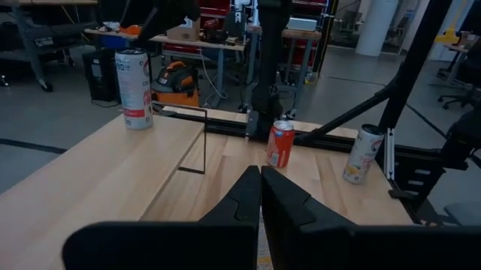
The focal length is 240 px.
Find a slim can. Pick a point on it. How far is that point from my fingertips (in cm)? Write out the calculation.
Where the fingertips would meet: at (264, 180), depth ≈ 11.0 cm
Slim can: at (131, 57), depth ≈ 42.6 cm
Ahead = object depth − fingertip depth = 42.6 − 11.0 = 31.6 cm
Right of the fingertips ≈ -20.6 cm
Down from the fingertips ≈ -16.1 cm
Straight-line distance = √(ahead² + right² + down²) = √(31.6² + (-20.6)² + (-16.1)²) = 41.0 cm
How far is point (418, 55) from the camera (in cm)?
61.5
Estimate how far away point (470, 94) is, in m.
3.95
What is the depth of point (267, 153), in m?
0.68
